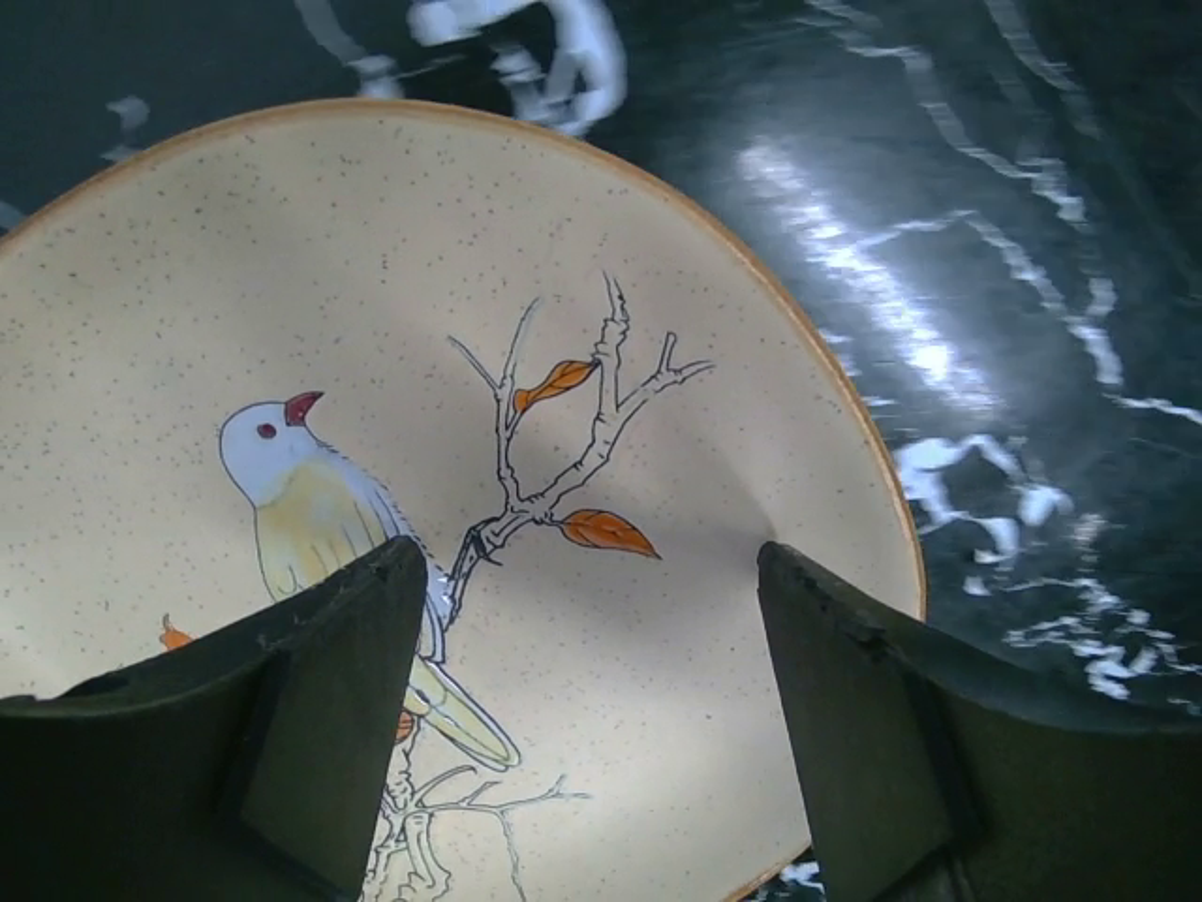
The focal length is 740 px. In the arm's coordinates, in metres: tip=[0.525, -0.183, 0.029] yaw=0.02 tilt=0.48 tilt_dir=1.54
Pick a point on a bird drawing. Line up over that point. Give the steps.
Bird drawing: pixel (323, 512)
Where the gripper would land: (594, 552)
Offset right in the image: about -0.052 m
Offset up in the image: about 0.011 m
Image right, in the arm's axes = (cos(yaw), sin(yaw)) = (cos(0.02), sin(0.02)) = (1.000, 0.020)
Image up, in the arm's axes = (-sin(yaw), cos(yaw)) = (-0.020, 1.000)
Move = offset right * image right + offset up * image up = -0.052 * (1.000, 0.020) + 0.011 * (-0.020, 1.000) = (-0.052, 0.010) m
Target = tip + move = (0.525, -0.183) + (-0.052, 0.010) = (0.473, -0.173) m
Length of the move = sqrt((-0.052)^2 + 0.010^2) = 0.053 m
Lined up already (within 0.02 m)? 0.053 >= 0.02, so no
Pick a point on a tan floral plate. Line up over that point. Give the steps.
Tan floral plate: pixel (320, 329)
Where the gripper would land: (594, 552)
Offset right in the image: about -0.047 m
Offset up in the image: about 0.047 m
Image right, in the arm's axes = (cos(yaw), sin(yaw)) = (cos(0.02), sin(0.02)) = (1.000, 0.020)
Image up, in the arm's axes = (-sin(yaw), cos(yaw)) = (-0.020, 1.000)
Move = offset right * image right + offset up * image up = -0.047 * (1.000, 0.020) + 0.047 * (-0.020, 1.000) = (-0.048, 0.046) m
Target = tip + move = (0.525, -0.183) + (-0.048, 0.046) = (0.477, -0.137) m
Length of the move = sqrt((-0.048)^2 + 0.046^2) = 0.066 m
Lined up already (within 0.02 m)? 0.066 >= 0.02, so no
